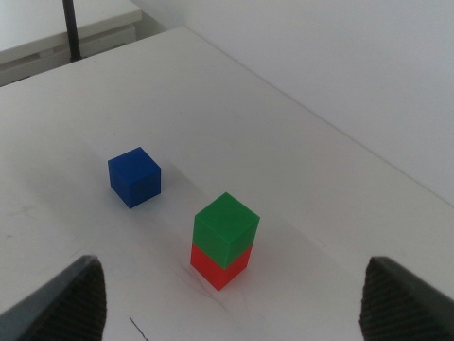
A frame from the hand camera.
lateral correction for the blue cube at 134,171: left by 4.3 inches
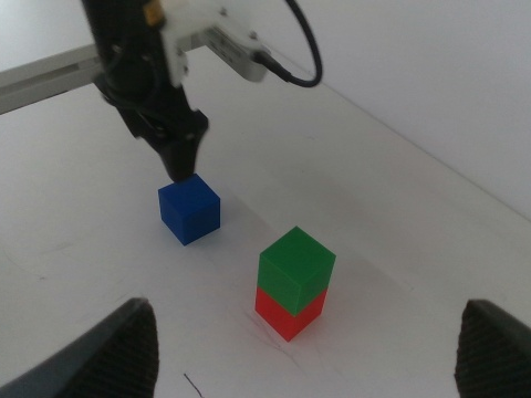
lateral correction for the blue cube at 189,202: left by 4.4 inches
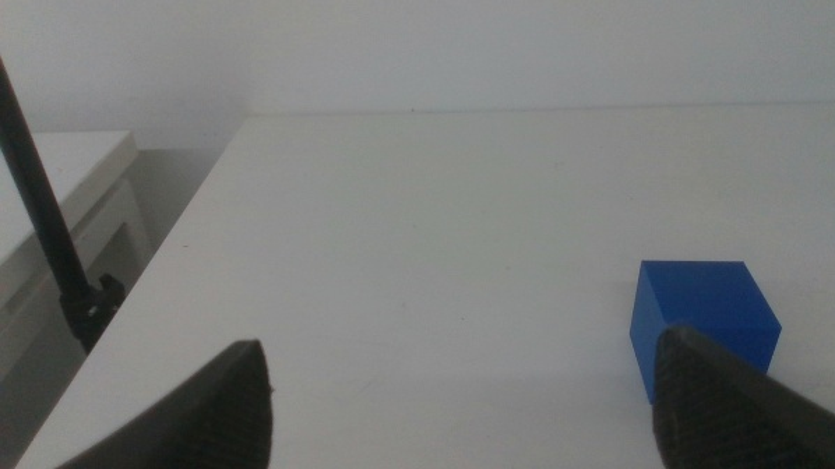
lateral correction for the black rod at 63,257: left by 10.5 inches
